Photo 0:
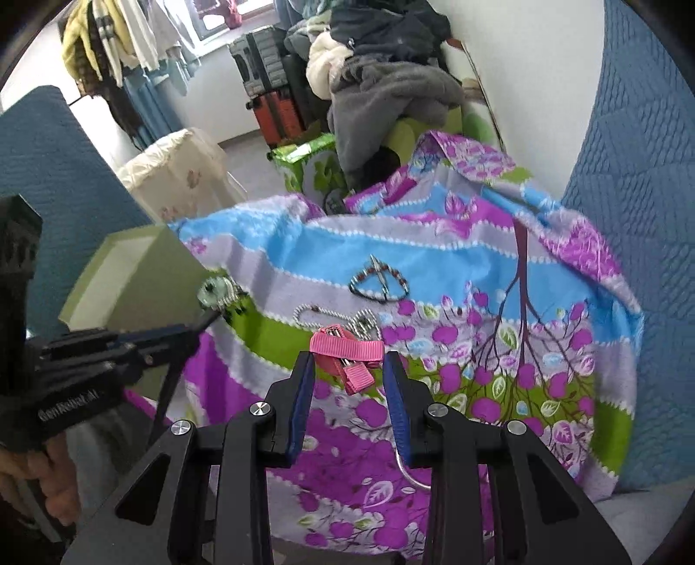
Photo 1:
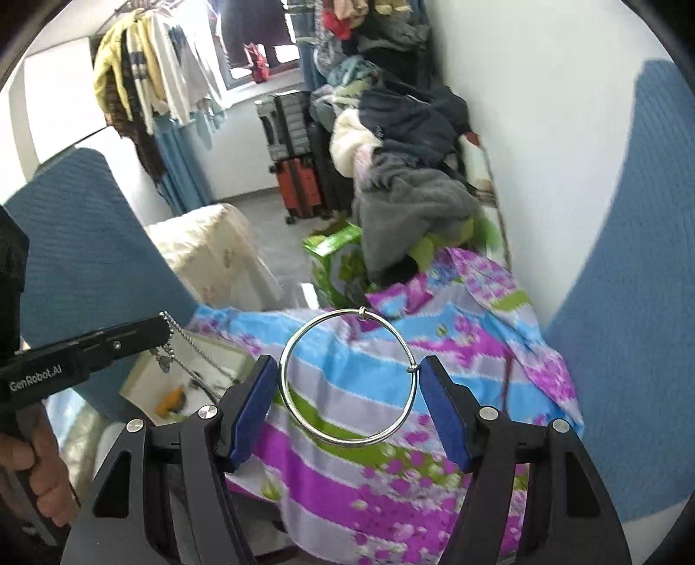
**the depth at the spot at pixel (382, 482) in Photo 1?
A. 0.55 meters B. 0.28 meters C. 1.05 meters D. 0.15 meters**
B

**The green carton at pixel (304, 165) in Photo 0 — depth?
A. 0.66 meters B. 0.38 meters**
A

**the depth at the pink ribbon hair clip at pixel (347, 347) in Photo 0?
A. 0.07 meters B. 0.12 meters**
B

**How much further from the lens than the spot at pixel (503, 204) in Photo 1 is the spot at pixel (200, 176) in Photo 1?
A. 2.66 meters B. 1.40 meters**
B

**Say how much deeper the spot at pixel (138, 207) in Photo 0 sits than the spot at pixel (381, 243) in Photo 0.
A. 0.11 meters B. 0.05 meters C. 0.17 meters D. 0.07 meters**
A

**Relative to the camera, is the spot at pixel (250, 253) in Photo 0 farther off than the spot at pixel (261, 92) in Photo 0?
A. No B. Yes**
A

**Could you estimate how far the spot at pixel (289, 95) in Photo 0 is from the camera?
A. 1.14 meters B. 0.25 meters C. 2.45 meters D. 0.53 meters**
A

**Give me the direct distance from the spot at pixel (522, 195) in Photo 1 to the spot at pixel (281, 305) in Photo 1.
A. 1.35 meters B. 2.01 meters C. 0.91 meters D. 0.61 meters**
C

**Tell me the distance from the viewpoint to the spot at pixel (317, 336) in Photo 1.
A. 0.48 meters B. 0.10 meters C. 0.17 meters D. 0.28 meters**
A

